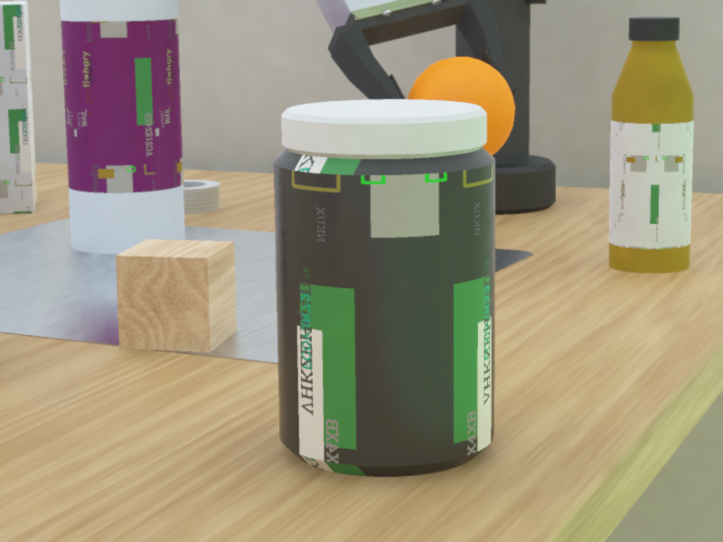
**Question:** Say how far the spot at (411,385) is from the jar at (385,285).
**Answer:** roughly 0.039m

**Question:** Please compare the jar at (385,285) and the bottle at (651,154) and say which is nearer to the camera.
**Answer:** the jar

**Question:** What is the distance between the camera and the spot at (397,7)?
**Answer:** roughly 0.986m

